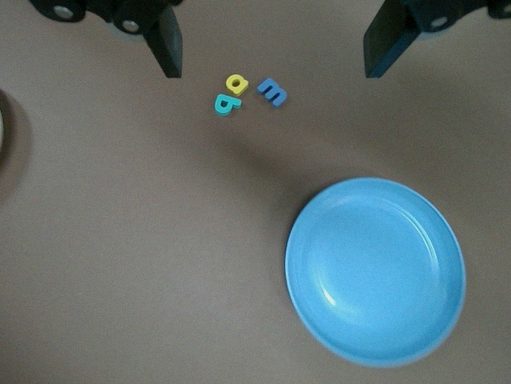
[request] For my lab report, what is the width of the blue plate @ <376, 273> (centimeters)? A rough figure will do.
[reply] 20 cm
